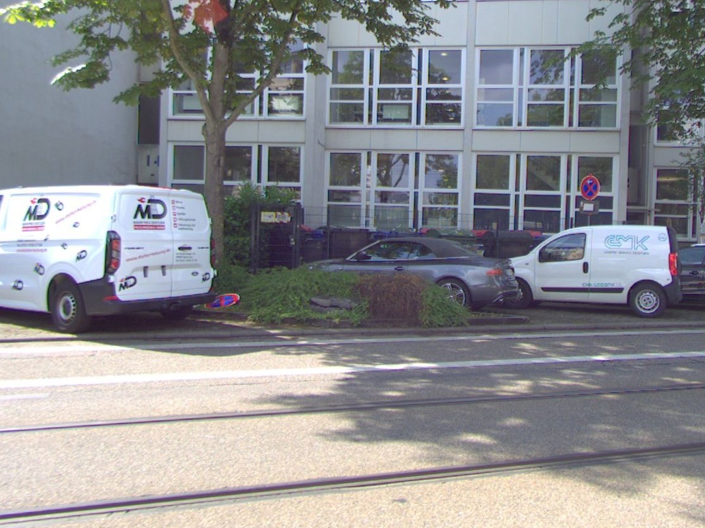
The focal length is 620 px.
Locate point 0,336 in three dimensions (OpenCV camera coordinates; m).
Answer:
(-4.35, 0.85, 7.96)

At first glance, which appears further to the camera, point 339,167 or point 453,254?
point 339,167

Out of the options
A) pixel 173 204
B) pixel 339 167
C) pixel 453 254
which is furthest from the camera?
pixel 339 167

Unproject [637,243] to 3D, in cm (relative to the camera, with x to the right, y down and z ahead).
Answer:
(539, -38, 1154)

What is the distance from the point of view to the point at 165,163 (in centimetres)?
2286

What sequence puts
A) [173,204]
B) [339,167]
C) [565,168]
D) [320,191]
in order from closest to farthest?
[173,204] → [565,168] → [320,191] → [339,167]

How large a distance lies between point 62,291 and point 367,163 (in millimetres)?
15871

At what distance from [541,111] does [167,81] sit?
1792 cm

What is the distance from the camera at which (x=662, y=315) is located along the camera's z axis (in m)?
11.1

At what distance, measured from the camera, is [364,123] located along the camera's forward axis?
23109 millimetres

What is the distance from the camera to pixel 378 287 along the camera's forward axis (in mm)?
10455

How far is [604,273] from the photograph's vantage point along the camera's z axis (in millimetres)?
11792

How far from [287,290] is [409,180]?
13.7 meters

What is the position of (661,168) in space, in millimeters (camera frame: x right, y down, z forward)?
(14282, -4213, 28028)

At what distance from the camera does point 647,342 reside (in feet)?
27.3

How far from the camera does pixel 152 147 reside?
77.8 ft

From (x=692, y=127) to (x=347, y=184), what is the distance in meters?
12.8

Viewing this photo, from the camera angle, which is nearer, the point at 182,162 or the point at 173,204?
the point at 173,204

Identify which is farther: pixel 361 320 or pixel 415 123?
pixel 415 123

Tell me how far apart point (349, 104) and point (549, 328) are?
2033 centimetres

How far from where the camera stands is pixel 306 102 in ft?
71.1

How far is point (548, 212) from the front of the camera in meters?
22.2

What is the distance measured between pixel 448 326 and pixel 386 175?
63.1ft
